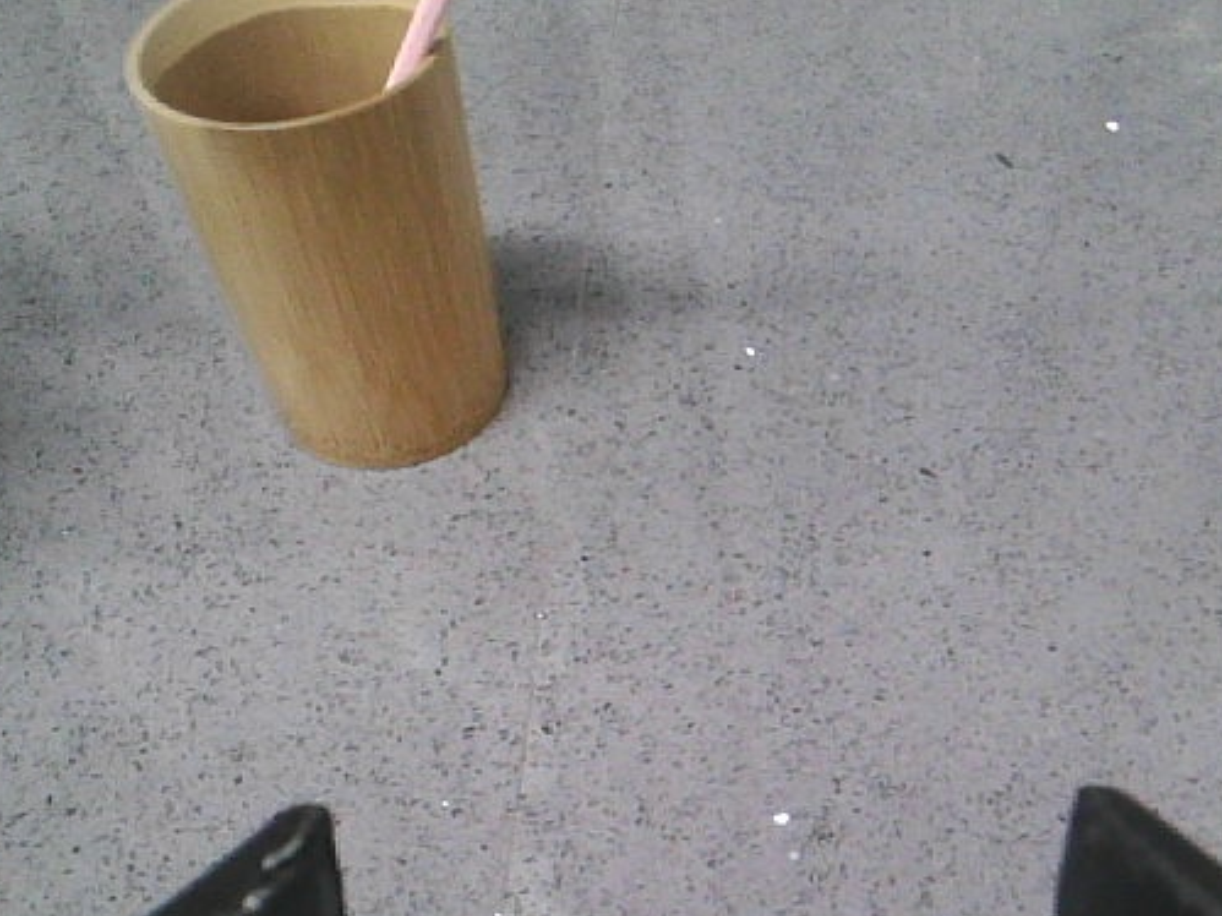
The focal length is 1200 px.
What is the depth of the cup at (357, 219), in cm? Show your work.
Actual size ~ 7.5 cm
Endpoints: (204, 247), (477, 198)
Size in the image = sqrt((477 - 204)**2 + (247 - 198)**2) = 277 px
Distance = focal length * actual size / size in the image = 1200 * 7.5 / 277 = 32.5 cm
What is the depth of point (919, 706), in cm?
34.8
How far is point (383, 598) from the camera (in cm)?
36.9
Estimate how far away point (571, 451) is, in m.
0.41
